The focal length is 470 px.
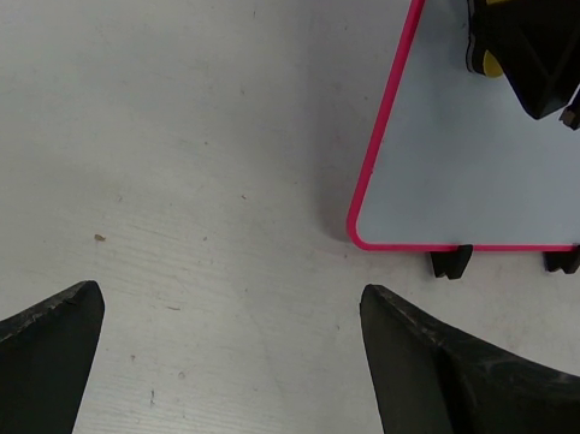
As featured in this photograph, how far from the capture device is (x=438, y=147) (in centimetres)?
33.8

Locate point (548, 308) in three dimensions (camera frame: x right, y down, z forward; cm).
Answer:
(24.7, 8.8, 47.0)

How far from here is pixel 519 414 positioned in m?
0.064

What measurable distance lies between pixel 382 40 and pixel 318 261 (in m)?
0.211

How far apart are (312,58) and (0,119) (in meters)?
0.239

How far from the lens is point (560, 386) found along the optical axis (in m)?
0.071

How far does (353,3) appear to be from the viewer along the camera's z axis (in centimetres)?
42.6

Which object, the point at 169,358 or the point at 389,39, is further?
the point at 389,39

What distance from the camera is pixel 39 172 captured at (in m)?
0.286

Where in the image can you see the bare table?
[111,130]

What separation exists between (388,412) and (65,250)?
9.24 inches

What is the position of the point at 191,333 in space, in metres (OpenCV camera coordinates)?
(-0.066, 0.079, 0.311)

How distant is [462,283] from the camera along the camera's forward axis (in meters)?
0.427

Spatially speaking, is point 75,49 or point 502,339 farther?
point 502,339

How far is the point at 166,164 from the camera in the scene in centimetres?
32.5

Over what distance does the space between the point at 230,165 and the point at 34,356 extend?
25.8cm

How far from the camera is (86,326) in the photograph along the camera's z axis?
5.11 inches

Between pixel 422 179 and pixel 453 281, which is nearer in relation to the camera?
pixel 422 179
